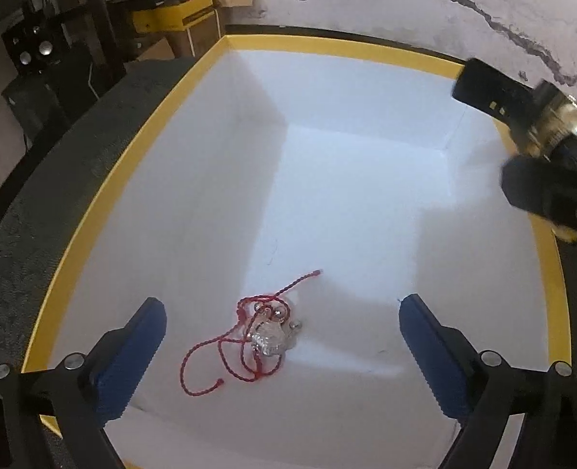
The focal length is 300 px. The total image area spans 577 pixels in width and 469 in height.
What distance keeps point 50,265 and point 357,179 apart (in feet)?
1.029

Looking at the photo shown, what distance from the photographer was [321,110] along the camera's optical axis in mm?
277

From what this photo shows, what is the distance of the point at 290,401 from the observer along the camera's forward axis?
0.172 m

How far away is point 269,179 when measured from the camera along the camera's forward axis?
0.876 ft

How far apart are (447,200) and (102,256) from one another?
0.922 ft

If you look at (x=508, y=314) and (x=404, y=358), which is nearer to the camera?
(x=508, y=314)

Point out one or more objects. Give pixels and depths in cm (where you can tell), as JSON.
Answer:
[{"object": "watch", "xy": [568, 130]}, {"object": "silver pendant", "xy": [264, 337], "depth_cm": 18.7}]

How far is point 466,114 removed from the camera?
0.746 ft

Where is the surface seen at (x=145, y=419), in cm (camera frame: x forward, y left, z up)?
(15.9, 9.7, -13.1)

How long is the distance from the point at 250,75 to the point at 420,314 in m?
0.255

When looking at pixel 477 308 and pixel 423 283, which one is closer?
pixel 477 308

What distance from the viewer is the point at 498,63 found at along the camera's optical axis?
3.505 ft

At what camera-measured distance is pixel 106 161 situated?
0.291m

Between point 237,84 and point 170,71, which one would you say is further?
point 170,71

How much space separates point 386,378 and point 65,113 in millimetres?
1032

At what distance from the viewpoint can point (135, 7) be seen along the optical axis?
74.3cm

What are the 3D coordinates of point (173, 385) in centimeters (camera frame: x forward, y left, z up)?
(17.5, 7.8, -10.6)

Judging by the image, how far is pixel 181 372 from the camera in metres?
0.180
